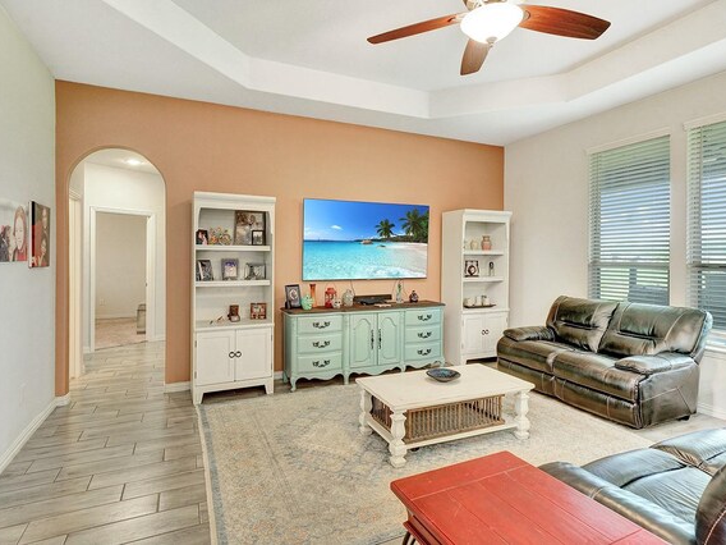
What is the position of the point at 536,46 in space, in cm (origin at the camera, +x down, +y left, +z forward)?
(-201, -154, 370)

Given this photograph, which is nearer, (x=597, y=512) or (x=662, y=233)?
(x=597, y=512)

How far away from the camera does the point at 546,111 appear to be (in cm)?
459

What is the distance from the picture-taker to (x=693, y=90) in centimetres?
375

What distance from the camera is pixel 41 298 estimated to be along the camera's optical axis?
11.7 ft

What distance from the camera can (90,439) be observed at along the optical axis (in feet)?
10.5

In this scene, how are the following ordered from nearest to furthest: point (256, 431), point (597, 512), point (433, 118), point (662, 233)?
point (597, 512)
point (256, 431)
point (662, 233)
point (433, 118)

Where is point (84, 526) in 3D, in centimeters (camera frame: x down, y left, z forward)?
(129, 141, 219)

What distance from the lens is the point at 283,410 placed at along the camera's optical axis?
12.4 ft

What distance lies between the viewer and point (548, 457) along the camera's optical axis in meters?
2.83

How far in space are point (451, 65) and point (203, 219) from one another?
2.93 metres

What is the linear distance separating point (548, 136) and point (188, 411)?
515 centimetres

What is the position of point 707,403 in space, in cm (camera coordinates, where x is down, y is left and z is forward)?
(115, -303, 361)

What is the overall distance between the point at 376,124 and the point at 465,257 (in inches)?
83.2

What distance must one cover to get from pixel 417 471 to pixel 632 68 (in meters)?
3.81

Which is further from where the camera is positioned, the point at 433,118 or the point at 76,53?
the point at 433,118

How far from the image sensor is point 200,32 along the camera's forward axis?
3439mm

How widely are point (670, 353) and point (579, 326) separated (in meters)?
0.89

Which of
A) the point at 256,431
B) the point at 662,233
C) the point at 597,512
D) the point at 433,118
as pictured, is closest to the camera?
the point at 597,512

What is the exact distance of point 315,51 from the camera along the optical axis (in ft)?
12.8

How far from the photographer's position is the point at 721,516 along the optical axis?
1.10 metres

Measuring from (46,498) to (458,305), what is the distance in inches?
164
